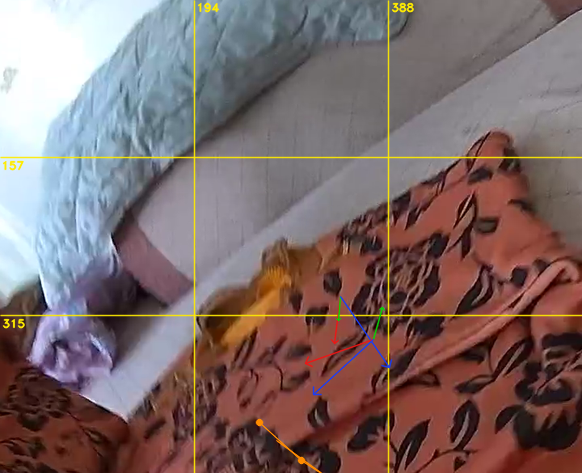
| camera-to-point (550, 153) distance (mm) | 314 |
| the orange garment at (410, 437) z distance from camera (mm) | 214 |
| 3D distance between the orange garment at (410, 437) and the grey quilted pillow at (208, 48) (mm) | 498 |
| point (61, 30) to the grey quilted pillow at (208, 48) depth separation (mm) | 299 |
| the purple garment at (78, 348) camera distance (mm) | 709 |
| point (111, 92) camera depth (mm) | 695 |
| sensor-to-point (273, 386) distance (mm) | 320 |
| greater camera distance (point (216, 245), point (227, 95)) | point (216, 245) |
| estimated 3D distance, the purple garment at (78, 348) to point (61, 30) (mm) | 618 |
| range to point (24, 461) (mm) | 380 |
